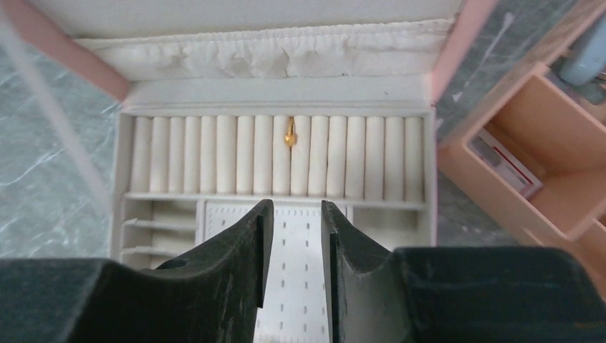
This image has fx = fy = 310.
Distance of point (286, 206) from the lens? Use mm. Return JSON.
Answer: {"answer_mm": 217}
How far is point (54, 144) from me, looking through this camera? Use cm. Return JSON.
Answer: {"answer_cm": 32.9}
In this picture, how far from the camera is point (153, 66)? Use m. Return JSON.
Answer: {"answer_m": 0.202}
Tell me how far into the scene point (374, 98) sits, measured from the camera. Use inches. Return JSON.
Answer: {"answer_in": 8.1}
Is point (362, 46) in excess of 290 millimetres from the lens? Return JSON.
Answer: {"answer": false}
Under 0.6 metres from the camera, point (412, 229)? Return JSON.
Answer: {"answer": true}
